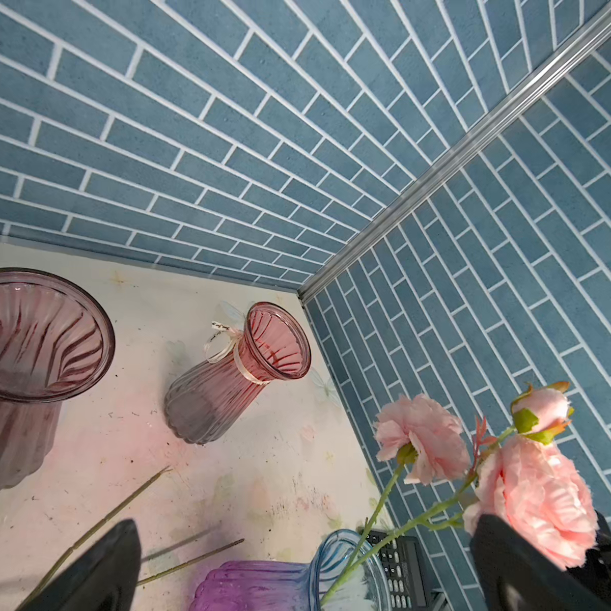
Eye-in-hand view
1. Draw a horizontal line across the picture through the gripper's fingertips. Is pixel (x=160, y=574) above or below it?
In the picture, pixel (x=160, y=574) is below the gripper's fingertips.
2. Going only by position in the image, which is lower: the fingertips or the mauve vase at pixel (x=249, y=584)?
In the image, the mauve vase at pixel (x=249, y=584) appears lower than the fingertips.
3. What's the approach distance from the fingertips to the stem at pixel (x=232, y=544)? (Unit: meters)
Around 0.220 meters forward.
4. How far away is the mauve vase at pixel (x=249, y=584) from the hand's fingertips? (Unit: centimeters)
It measures 34.1 centimeters.
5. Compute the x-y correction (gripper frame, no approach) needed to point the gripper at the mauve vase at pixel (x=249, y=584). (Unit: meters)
Move 0.057 meters left and 0.299 meters down.
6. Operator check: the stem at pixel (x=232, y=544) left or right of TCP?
Left, I think.
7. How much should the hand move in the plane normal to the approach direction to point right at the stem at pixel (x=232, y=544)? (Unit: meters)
Move the gripper 0.090 meters left and 0.334 meters down.
